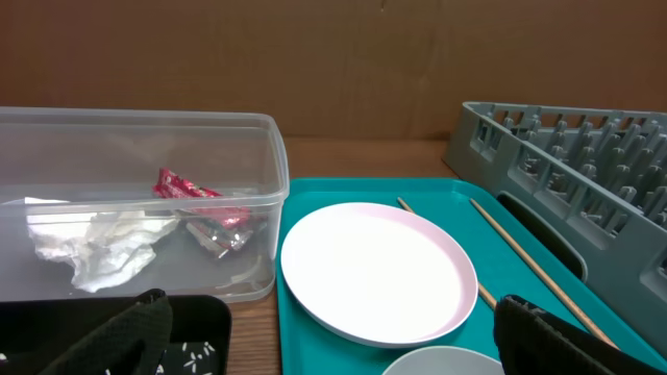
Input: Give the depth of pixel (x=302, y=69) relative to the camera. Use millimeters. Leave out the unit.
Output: 561
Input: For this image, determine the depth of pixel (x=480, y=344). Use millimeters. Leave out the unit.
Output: 278
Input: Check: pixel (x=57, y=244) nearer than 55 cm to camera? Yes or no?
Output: Yes
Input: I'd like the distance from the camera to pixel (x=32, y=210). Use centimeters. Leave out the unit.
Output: 21.0
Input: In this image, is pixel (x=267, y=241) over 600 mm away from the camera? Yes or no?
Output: No
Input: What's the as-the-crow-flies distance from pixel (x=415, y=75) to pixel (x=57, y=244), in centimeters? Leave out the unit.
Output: 55.5
